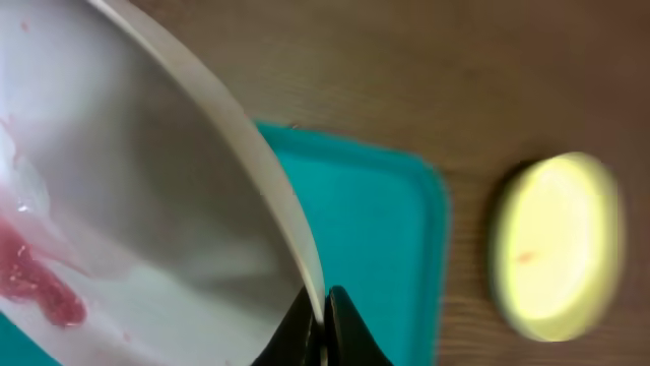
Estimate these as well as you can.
the spot at pixel <466, 96> observed depth	33.9 cm
the spot at pixel <420, 105>–the spot at pixel <95, 142> distance	26.8 cm
which farther the spot at pixel <333, 319> vs the spot at pixel <453, 233>	the spot at pixel <453, 233>
farther from viewpoint the spot at pixel <417, 319> vs the spot at pixel <95, 142>	the spot at pixel <417, 319>
the spot at pixel <420, 105> depth (from camera)	31.1 cm
the spot at pixel <611, 185> depth value	46.3 cm
